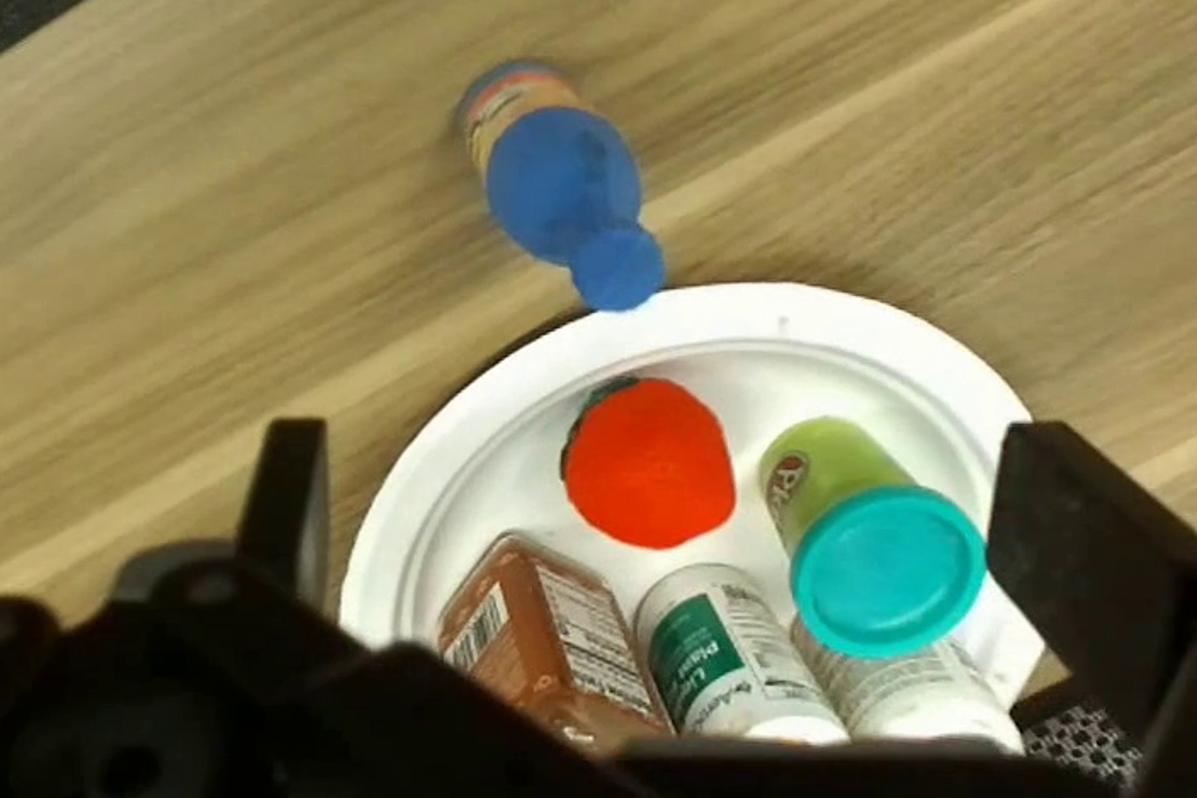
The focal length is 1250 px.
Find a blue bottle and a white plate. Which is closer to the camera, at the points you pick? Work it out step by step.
Blue bottle: at (550, 153), depth ≈ 25.8 cm
White plate: at (791, 354), depth ≈ 35.8 cm
Compare the depths: 25.8 < 35.8
Answer: blue bottle
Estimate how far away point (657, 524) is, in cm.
33.1
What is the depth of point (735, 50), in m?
0.33
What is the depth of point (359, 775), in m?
0.09
